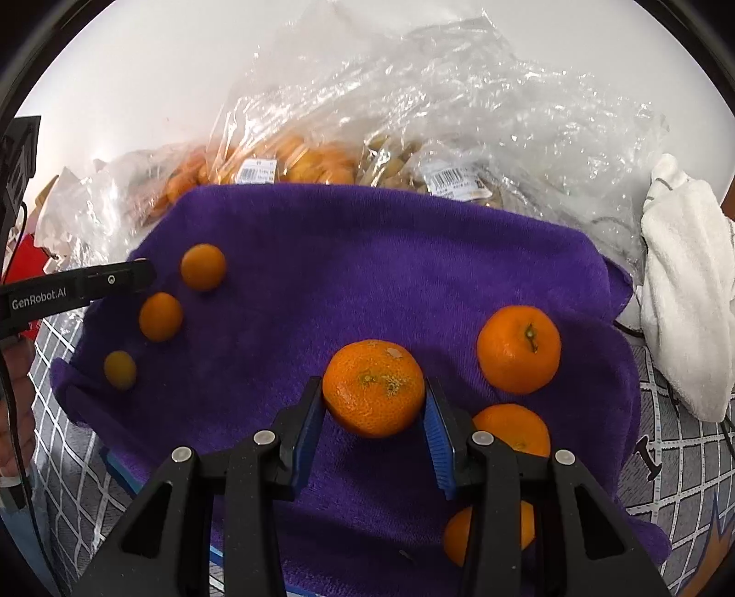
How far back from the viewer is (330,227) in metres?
0.19

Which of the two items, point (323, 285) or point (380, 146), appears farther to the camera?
point (380, 146)

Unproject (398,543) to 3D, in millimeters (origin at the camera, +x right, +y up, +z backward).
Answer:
(11, -101, -93)

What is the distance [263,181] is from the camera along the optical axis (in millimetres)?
220

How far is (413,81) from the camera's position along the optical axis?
0.619 ft

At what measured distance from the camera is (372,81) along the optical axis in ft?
0.64

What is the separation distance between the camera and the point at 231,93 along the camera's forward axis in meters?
0.21

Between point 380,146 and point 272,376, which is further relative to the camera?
point 380,146

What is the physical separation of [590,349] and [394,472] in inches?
4.44

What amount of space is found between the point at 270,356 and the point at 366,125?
0.22 m

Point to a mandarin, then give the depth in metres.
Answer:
(373, 388), 0.100 metres

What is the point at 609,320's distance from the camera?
11.0 centimetres

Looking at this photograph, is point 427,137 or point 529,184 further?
point 427,137

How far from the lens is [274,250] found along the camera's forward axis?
193 mm

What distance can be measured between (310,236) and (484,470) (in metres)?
0.18

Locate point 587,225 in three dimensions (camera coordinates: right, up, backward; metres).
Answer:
(0.188, 0.077, -0.185)

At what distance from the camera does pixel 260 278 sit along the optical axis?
0.588 ft

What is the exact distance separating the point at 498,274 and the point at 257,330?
0.15 meters
